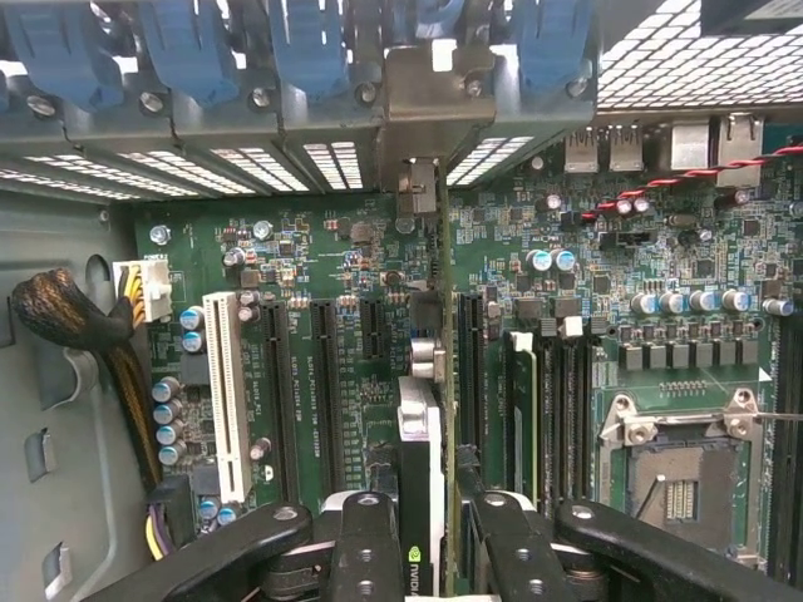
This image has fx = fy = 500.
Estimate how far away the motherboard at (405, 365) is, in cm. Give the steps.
Physical size ≈ 27.7 cm
Edges: (151, 365), (779, 365)
Size in pixels = 779 − 151 = 628 px
Distance = focal length × physical size / size in pixels = 500 × 27.7 / 628 = 22.1 cm
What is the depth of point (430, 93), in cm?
9.5
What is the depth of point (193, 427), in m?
0.21
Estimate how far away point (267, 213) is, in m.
0.20
